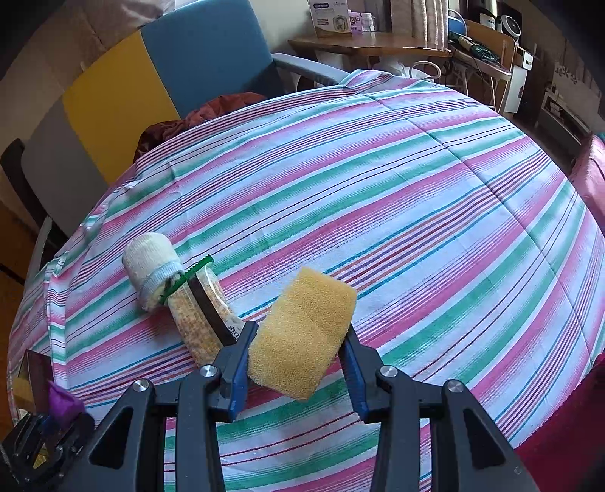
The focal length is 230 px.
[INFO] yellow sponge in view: true
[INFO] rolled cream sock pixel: column 152, row 260
